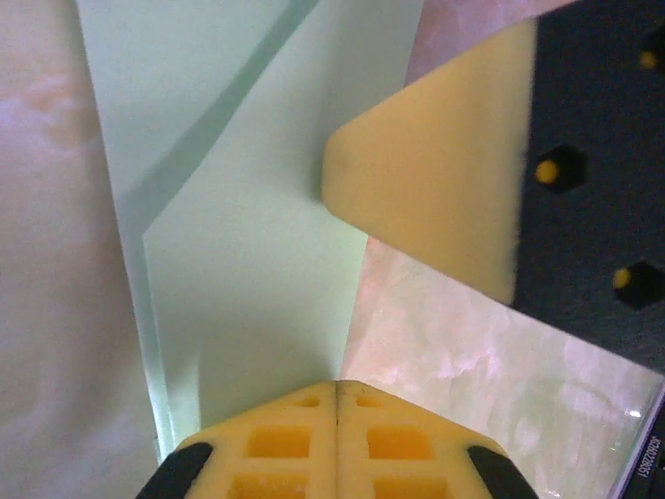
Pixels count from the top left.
[INFO] nearest pick (the paper seen at (260, 218), pixel (477, 332)): paper seen at (260, 218)
[INFO] depth of pixel (389, 329) (inches): 4
[INFO] point-to-point distance pixel (519, 319)–the paper seen at (260, 218) (inches): 5
[INFO] farther one between pixel (509, 443) and pixel (218, 119): pixel (509, 443)
[INFO] camera-to-pixel (519, 319) distance (inches): 6
[INFO] pixel (371, 131)–pixel (509, 443) distance (inches): 6
[INFO] 3D dist pixel (389, 329) to pixel (218, 119) (inches): 3
[INFO] lens-to-pixel (371, 131) distance (inches): 3
